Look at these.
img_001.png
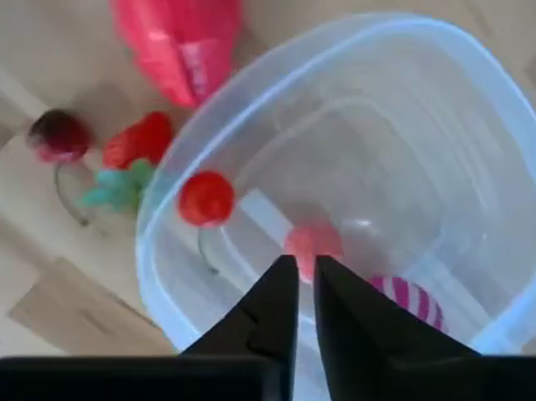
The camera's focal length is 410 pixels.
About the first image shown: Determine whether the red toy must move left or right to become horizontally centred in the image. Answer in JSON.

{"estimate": "right"}

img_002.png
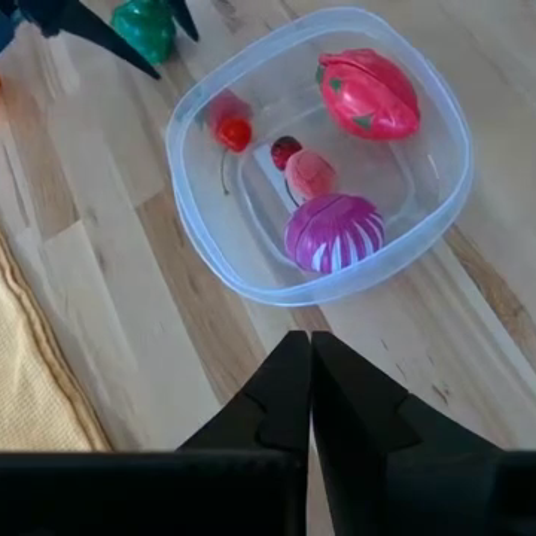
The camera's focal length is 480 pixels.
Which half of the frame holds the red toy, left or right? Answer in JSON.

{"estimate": "right"}

